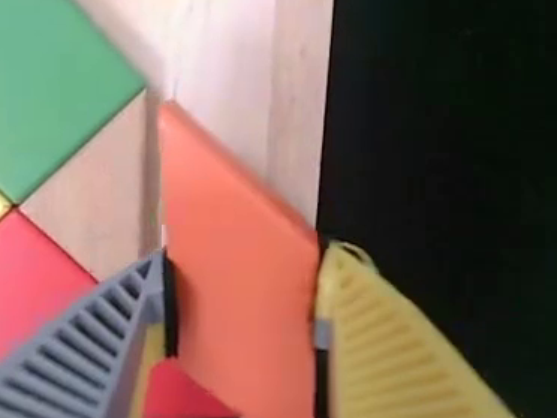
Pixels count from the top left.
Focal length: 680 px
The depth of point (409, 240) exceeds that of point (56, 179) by 1.0 in.
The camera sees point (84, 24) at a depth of 4.8 in.
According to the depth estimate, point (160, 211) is 5.5 in from the camera.
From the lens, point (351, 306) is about 4.5 in away.
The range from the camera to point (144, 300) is 4.4 in.
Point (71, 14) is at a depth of 4.8 in.
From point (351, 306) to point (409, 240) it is 1.9 in.
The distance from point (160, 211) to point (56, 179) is 0.9 in.
